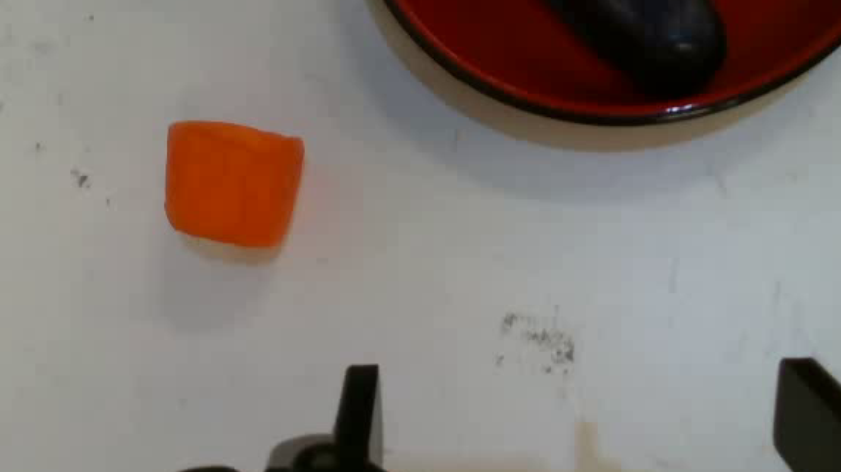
(1) Any idea how wide the orange carrot chunk is (m)? No need to be exact. Answer in JSON.
Solution: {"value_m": 0.05}
(2) From this vantage point, how far off is the orange carrot chunk (m)? No need to be exact. Answer in JSON.
Solution: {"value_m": 0.37}
